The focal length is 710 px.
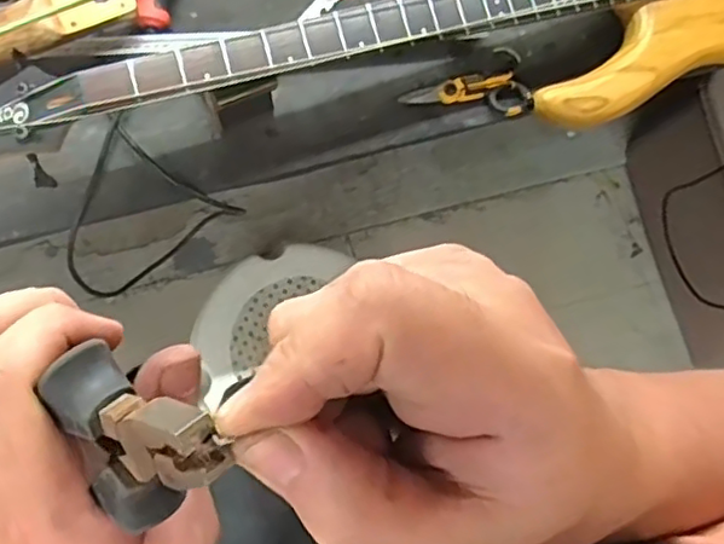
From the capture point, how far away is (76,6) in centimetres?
65.1

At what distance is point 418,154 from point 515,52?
0.759 meters

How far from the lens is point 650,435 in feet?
0.843

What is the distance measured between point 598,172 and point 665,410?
1430 mm

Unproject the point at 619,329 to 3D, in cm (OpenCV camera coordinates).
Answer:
(53.0, 11.8, 157.4)

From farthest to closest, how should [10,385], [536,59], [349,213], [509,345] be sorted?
1. [349,213]
2. [536,59]
3. [10,385]
4. [509,345]

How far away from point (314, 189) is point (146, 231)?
374 mm

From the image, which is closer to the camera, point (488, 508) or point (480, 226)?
point (488, 508)

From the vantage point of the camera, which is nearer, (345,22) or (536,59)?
(345,22)

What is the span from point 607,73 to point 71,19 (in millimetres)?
547

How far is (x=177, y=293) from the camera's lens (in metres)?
1.480

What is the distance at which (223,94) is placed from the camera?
2.179ft

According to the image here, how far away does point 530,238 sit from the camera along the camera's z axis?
157.9 cm

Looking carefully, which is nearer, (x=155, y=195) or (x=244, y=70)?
(x=244, y=70)

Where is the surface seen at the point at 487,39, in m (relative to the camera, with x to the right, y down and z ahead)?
(0.137, -0.262, 0.809)

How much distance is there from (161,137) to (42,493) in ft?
1.894

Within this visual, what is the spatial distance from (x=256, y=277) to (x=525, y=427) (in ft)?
2.962

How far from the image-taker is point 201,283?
1.483 meters

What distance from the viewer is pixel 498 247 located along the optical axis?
1589 millimetres

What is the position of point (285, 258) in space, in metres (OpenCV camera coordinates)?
(-0.118, -0.022, 1.059)

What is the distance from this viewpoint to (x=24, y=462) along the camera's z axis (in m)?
0.195

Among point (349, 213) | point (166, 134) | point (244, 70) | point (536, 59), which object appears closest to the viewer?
point (244, 70)

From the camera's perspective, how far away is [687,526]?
26.1 centimetres
